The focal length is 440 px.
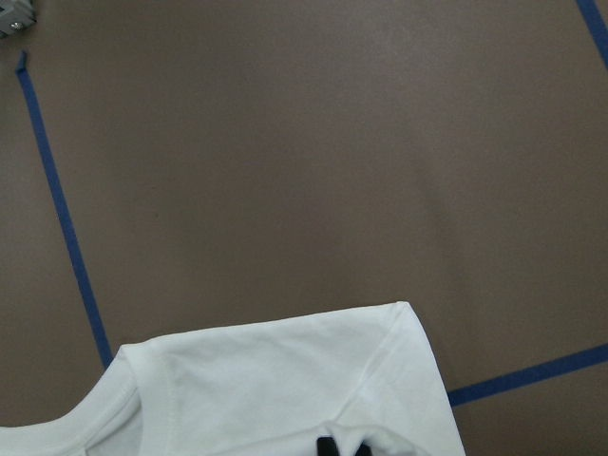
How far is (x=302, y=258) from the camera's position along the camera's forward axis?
30.6cm

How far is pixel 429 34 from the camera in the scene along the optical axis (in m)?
0.30

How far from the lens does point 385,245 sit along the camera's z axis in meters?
0.30

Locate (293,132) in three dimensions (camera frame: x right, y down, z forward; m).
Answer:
(-0.009, -0.067, 0.312)

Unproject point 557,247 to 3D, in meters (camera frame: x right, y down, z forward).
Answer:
(0.158, 0.013, 0.275)

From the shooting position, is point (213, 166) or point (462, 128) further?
point (213, 166)

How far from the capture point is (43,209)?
1.136 ft

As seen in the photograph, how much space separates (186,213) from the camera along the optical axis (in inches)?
12.75

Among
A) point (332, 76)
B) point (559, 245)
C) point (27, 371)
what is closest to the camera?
point (559, 245)

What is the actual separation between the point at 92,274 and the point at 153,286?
52 millimetres

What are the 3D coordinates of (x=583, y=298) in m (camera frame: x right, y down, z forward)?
(0.172, 0.045, 0.271)

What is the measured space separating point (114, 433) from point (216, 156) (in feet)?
0.71

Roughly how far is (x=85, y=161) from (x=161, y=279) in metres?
0.11

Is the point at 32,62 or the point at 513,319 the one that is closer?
the point at 513,319

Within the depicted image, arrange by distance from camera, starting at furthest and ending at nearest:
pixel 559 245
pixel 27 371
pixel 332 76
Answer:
pixel 27 371 → pixel 332 76 → pixel 559 245

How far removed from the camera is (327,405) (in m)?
0.29

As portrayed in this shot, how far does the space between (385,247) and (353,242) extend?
0.02 m

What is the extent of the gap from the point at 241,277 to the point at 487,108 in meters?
0.20

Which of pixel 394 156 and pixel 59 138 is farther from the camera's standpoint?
pixel 59 138

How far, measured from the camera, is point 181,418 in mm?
311

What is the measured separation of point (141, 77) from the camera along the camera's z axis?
0.34 meters

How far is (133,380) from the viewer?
319 millimetres

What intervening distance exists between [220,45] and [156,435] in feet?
0.94
